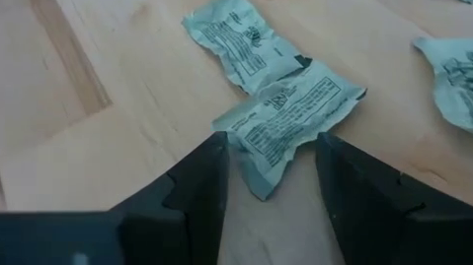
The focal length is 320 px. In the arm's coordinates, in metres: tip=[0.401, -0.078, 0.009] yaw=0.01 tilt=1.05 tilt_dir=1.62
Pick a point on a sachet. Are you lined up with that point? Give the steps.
Sachet: at (287, 119)
Spot straight below the gripper: (274, 146)
Error right in the picture ≈ 0.005 m
Error up in the picture ≈ 0.008 m
Picture right, in the arm's axes = (cos(yaw), sin(yaw)) = (cos(0.01), sin(0.01)) = (1.000, 0.010)
Picture up, in the arm's axes = (-sin(yaw), cos(yaw)) = (-0.010, 1.000)
Move = error right * picture right + error up * picture up = 0.005 * (1.000, 0.010) + 0.008 * (-0.010, 1.000) = (0.005, 0.008) m
Target = tip + move = (0.401, -0.078) + (0.005, 0.008) = (0.406, -0.070) m
Length of the move = sqrt(0.005^2 + 0.008^2) = 0.009 m
Lined up (within 0.02 m)? 0.009 < 0.02, so yes
